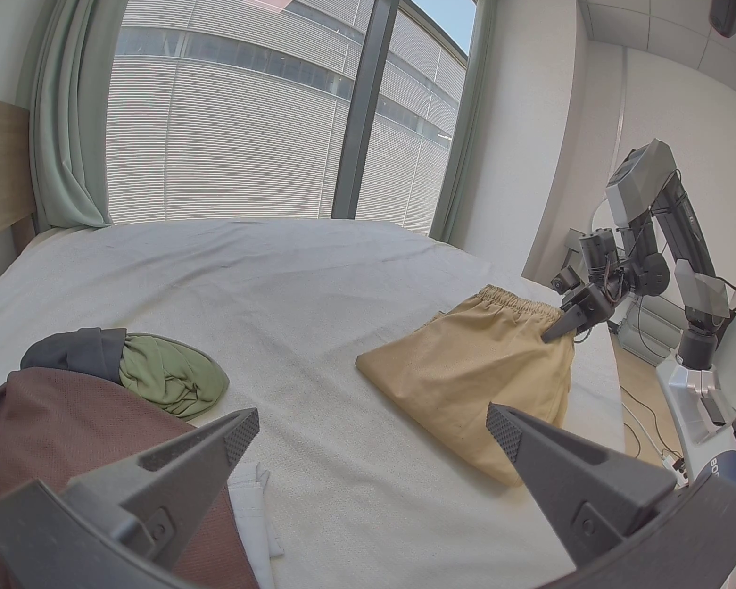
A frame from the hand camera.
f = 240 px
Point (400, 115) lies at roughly 57 inches from the camera.
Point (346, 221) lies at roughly 56 inches from the camera.
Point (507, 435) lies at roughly 3 inches from the camera.
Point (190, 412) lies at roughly 8 inches from the camera.
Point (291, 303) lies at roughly 18 inches from the camera.
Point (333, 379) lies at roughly 12 inches from the camera.
